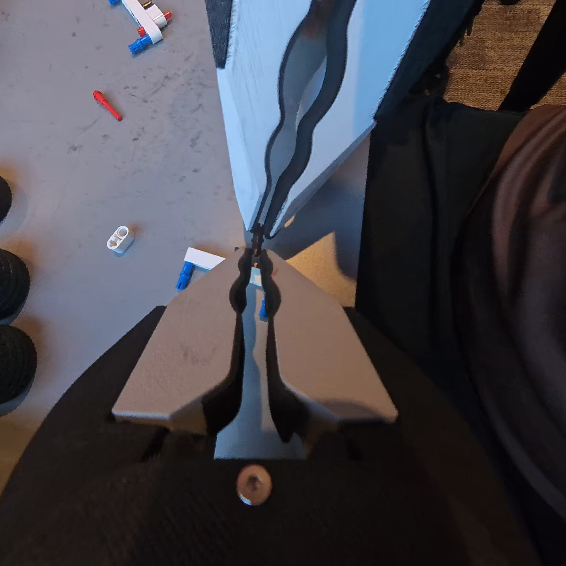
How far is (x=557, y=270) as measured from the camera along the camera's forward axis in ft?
0.550

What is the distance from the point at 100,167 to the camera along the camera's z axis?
175 mm

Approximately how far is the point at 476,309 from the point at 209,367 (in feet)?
0.685

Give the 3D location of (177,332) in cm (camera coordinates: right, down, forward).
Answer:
(-3.1, 1.4, 8.3)

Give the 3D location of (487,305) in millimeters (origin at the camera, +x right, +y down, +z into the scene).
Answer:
(135, 14, 211)

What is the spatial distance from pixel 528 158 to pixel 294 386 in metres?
0.237

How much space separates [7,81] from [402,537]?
0.312m

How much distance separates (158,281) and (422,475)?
0.148 meters

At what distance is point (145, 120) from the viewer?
18.1 centimetres

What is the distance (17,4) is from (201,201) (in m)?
0.222

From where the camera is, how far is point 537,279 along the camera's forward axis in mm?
175

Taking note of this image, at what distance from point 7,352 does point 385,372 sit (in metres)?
0.176

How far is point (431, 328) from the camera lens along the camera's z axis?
0.251 metres

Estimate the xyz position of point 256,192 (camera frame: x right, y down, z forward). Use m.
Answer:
(-0.012, -0.038, 0.123)

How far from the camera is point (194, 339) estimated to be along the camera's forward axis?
0.267ft

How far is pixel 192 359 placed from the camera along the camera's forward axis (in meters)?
0.075

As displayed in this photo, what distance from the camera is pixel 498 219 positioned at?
20.7cm

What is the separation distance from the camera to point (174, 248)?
0.165m
